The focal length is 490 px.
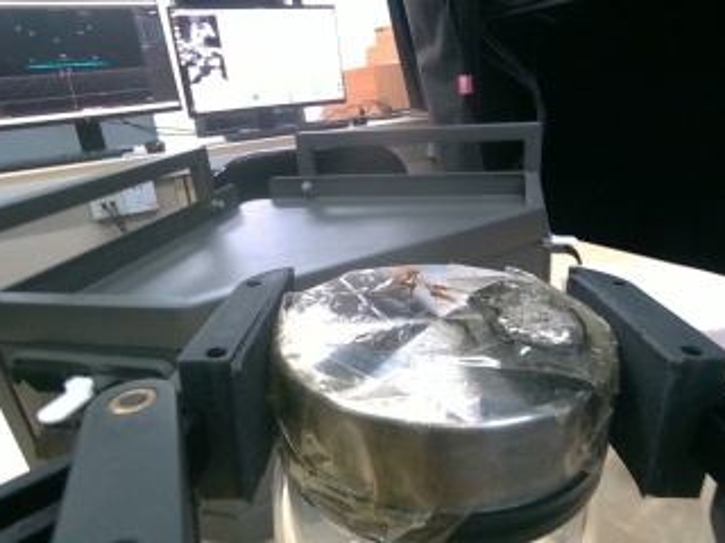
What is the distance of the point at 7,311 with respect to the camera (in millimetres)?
225

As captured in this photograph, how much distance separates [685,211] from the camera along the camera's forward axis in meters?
1.307

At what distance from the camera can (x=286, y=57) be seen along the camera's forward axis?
186.4 cm

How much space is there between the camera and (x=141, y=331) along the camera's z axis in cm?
20.5

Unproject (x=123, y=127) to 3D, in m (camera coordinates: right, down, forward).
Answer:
(-0.869, -0.525, 1.824)

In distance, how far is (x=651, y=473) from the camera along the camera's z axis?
7.2 cm

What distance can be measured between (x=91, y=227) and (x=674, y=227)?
5.415ft

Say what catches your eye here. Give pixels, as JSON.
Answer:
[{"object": "steel-lidded jar", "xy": [445, 374]}]

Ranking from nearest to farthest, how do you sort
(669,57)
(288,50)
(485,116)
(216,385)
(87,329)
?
(216,385)
(87,329)
(669,57)
(485,116)
(288,50)

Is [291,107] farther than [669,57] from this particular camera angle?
Yes

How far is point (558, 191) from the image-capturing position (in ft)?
5.209

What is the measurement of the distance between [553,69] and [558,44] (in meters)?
0.070

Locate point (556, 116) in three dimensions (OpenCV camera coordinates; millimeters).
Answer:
(609, -488, 1519)

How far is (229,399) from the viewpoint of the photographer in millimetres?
72

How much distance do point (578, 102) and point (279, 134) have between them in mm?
997

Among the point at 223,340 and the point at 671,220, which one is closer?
the point at 223,340

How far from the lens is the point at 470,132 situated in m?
0.431

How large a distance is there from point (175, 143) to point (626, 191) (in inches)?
58.87
